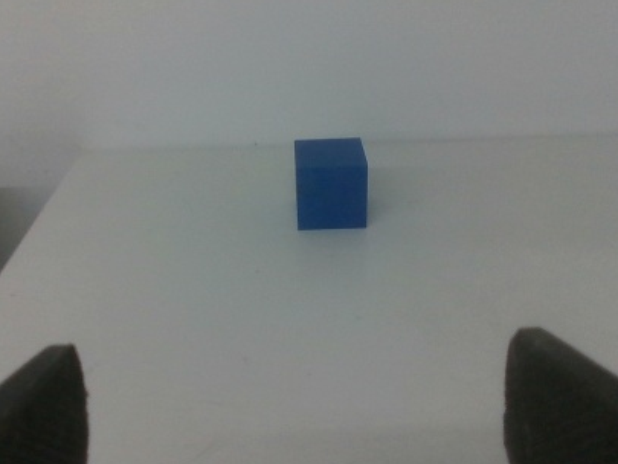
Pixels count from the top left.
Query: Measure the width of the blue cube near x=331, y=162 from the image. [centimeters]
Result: Close to 4.9 cm.
